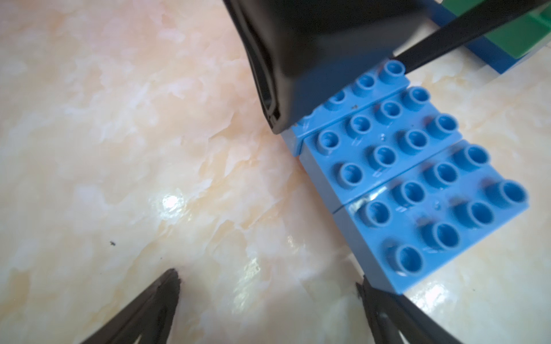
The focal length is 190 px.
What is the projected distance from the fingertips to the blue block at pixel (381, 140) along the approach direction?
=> about 0.013 m
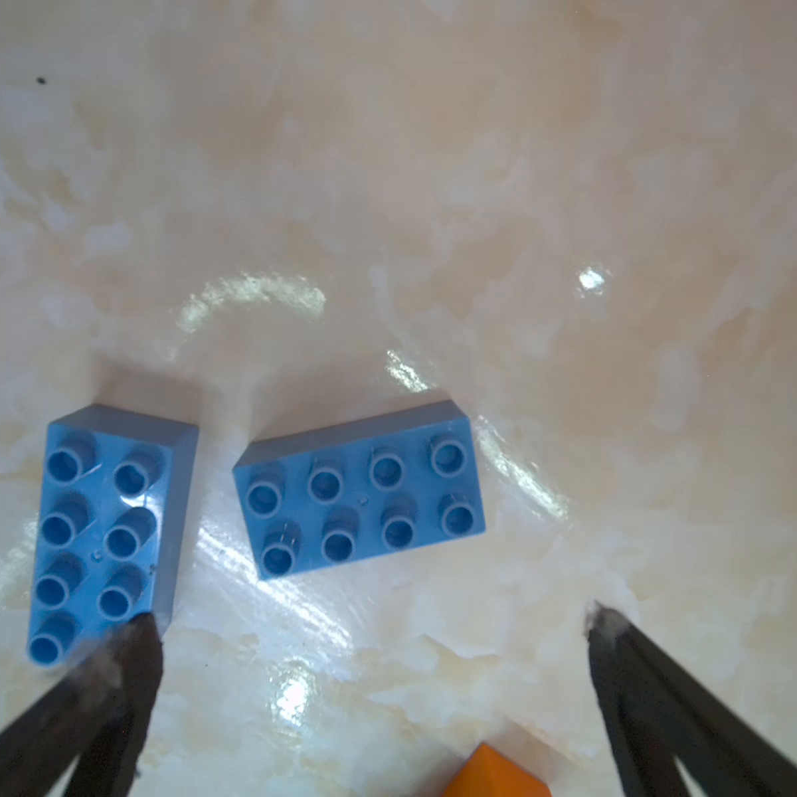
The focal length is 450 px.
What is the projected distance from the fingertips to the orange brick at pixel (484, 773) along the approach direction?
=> about 0.020 m
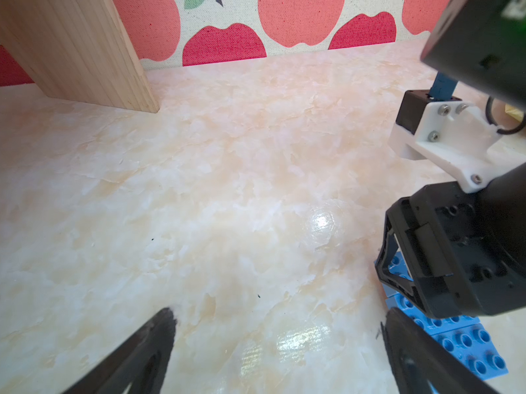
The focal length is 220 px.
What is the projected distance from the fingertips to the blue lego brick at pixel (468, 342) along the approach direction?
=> about 0.037 m
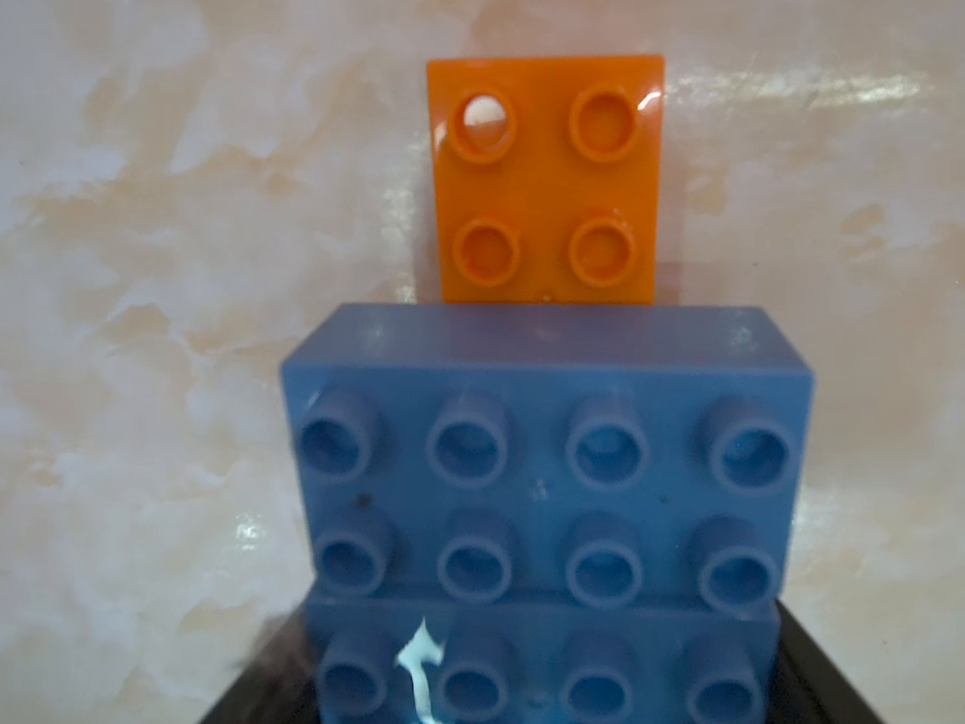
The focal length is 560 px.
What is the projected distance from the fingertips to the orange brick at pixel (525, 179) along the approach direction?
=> about 0.013 m
